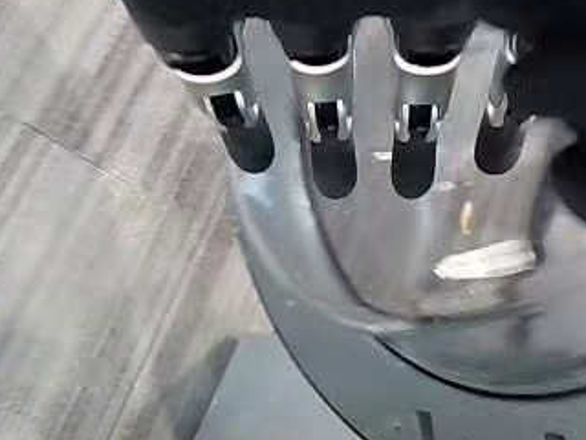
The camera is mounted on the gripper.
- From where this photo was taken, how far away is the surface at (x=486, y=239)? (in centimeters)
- 24cm
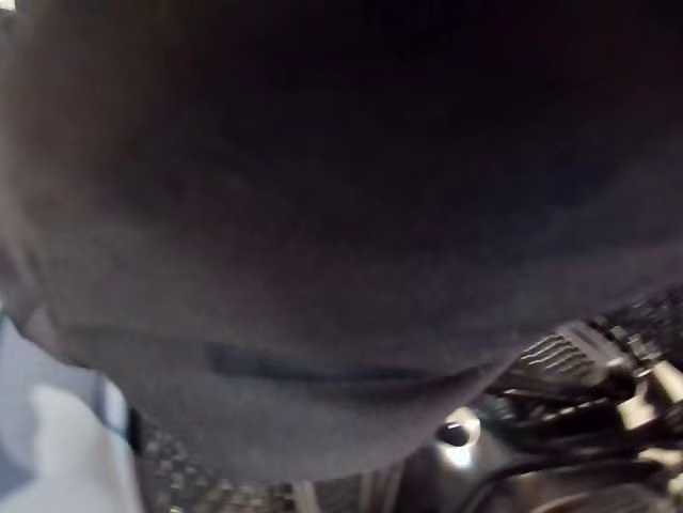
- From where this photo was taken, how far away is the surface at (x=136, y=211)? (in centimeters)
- 6cm
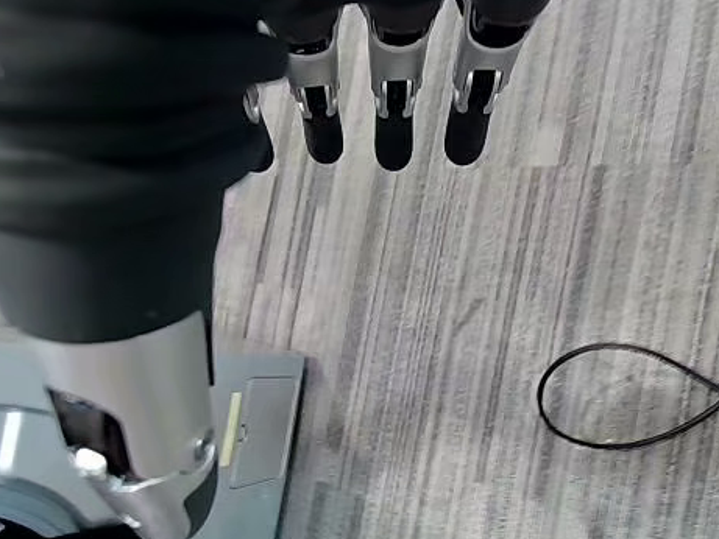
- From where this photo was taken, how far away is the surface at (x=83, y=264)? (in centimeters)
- 6cm
